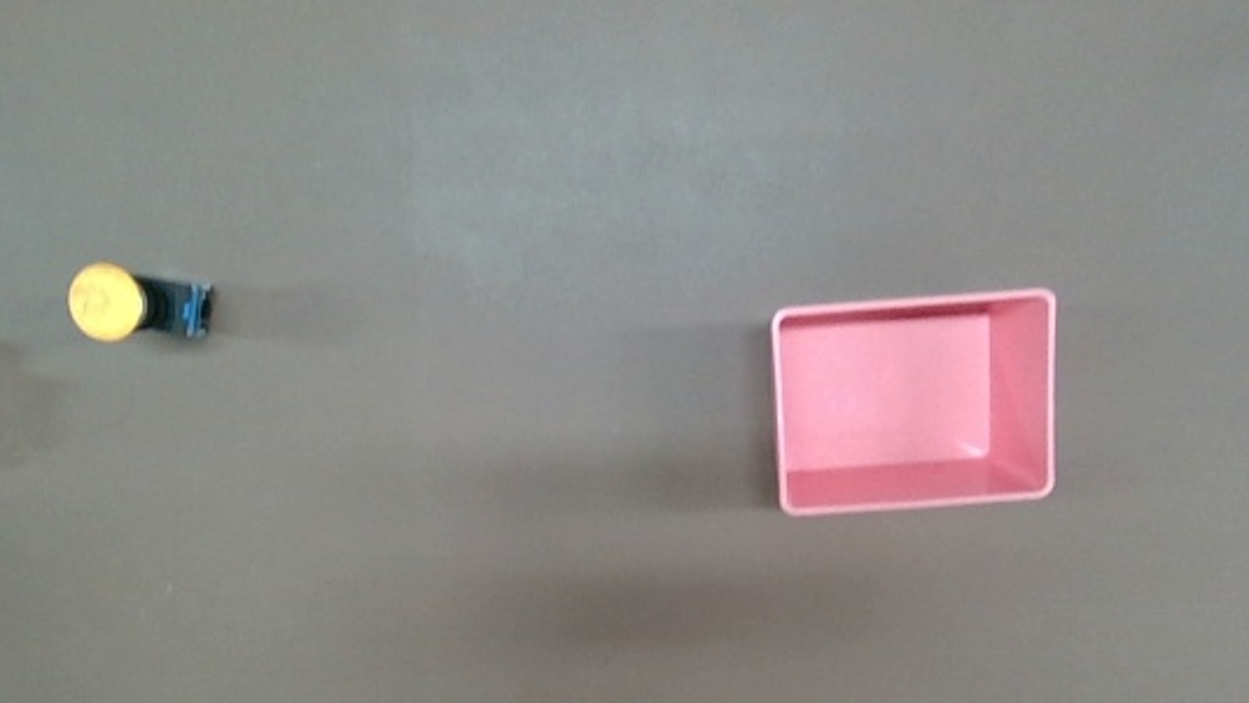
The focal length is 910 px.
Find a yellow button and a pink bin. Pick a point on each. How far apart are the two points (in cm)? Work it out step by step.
Yellow button: pixel (108, 302), depth ≈ 46.5 cm
Pink bin: pixel (913, 402), depth ≈ 53.5 cm
Offset in the image plane ≈ 44.2 cm
Depth offset = 53.5 - 46.5 = 7.0 cm
Distance = √(offset in the image plane² + depth offset²) = √(44.2² + 7.0²) = 44.8 cm
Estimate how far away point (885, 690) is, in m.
0.57
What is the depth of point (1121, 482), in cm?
53.9
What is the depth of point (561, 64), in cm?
50.9
